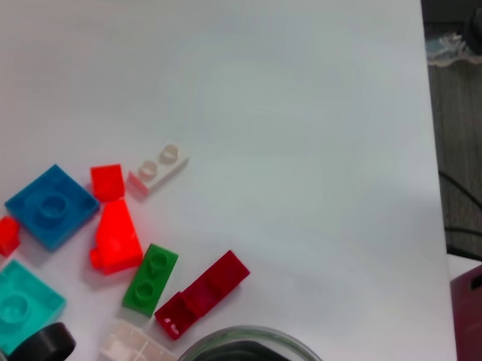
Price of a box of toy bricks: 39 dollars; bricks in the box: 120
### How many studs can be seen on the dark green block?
There are two studs on the dark green block.

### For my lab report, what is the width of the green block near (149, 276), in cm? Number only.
1.5

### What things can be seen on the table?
Colourful toy building blocks

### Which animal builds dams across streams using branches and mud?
A beaver

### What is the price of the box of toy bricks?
39 dollars

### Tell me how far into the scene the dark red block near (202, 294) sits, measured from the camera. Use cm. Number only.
24.3

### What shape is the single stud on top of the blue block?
Round

